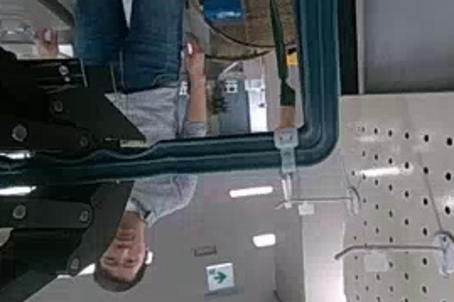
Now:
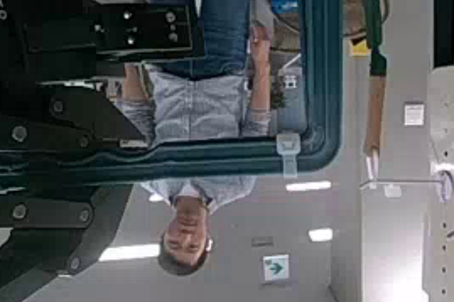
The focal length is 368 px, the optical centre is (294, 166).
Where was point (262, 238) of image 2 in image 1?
[205, 247]
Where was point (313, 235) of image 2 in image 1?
[257, 241]
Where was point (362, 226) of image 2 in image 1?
[302, 231]
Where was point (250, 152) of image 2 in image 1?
moved
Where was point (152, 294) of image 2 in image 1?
out of view
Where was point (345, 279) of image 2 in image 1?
[289, 283]
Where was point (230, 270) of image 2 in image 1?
[173, 283]
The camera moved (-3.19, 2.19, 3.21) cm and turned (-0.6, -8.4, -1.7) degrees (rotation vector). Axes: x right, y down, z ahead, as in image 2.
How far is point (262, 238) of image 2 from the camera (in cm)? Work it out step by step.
Same point in image 1: (205, 247)
Lens distortion: small
With the camera's turn undone = (205, 247) rotated by (0.6, 8.4, 1.7) degrees = (258, 239)
Shift in x = 258 − 262 = -4 px, too small to triangulate
Estimated depth ≈ 299.7 cm
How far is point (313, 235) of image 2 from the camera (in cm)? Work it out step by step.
Same point in image 1: (257, 241)
Lens distortion: small
With the camera's turn undone = (257, 241) rotated by (0.6, 8.4, 1.7) degrees = (309, 236)
Shift in x = 309 − 313 = -4 px, too small to triangulate
Estimated depth ≈ 301.9 cm
